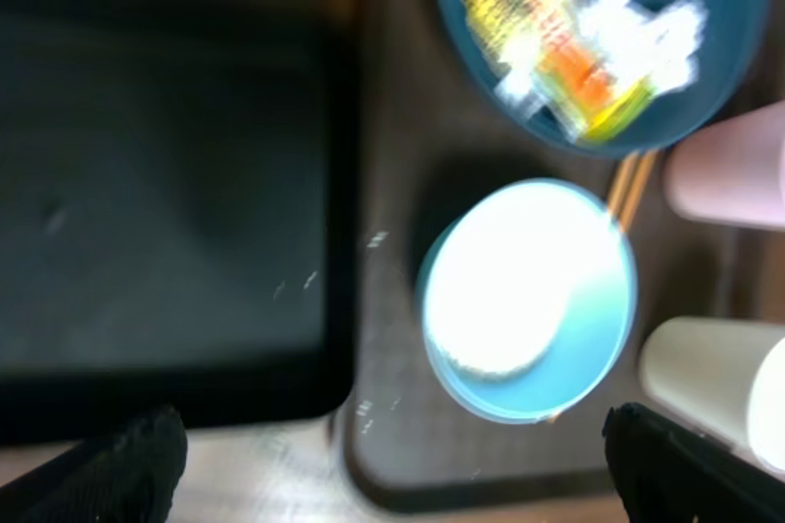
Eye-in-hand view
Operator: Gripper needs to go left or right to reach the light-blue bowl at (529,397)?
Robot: Right
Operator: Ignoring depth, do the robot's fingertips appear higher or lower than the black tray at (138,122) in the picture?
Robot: Lower
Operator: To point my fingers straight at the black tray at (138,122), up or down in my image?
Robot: Up
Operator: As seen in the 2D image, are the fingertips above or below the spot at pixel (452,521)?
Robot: Above
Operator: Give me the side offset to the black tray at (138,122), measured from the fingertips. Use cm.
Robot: 11.8 cm left
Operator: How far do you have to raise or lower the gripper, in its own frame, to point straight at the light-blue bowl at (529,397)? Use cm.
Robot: 10.4 cm down
